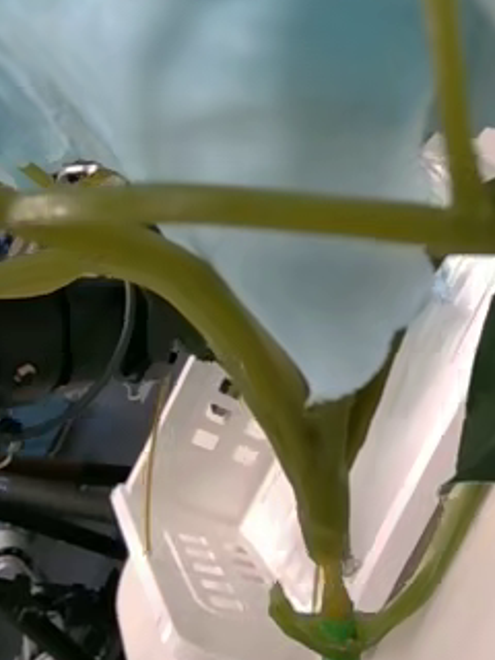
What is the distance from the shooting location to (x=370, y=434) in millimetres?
597

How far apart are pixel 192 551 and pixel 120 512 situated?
8.8cm

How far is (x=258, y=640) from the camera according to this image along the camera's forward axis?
1.708ft

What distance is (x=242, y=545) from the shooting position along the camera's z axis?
0.685m

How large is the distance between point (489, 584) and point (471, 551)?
2.7 cm

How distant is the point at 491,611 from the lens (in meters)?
0.436

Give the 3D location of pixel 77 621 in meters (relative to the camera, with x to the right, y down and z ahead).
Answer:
(-0.249, 0.431, 1.210)

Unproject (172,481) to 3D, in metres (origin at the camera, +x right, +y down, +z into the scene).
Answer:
(-0.063, 0.130, 0.703)

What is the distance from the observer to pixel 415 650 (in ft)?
1.563

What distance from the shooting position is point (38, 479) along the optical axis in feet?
4.164

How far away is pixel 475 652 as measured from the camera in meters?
0.434

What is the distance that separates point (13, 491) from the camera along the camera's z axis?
4.099 feet

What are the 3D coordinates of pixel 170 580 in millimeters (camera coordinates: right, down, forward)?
(-52, 172, 559)

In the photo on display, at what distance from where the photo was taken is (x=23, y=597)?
3.960ft
